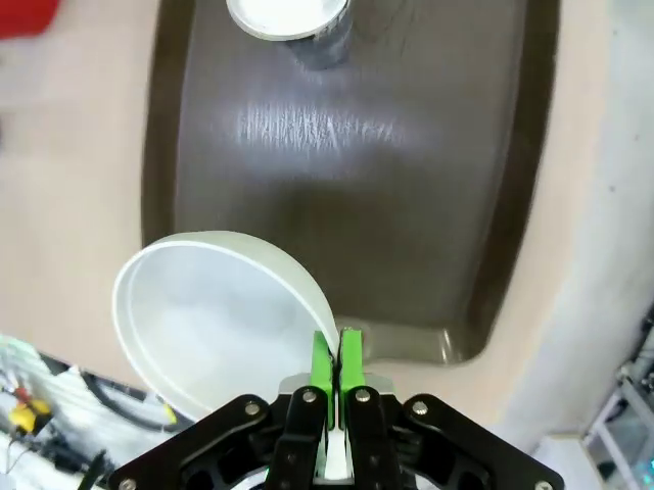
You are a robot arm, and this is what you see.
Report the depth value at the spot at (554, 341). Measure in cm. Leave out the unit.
131.4
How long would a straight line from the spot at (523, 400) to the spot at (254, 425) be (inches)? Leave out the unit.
68.1
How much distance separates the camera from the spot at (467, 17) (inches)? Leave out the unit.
8.4
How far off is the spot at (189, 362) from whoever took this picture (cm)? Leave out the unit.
17.5
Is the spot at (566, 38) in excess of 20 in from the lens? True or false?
false
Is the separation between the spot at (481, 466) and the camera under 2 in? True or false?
false
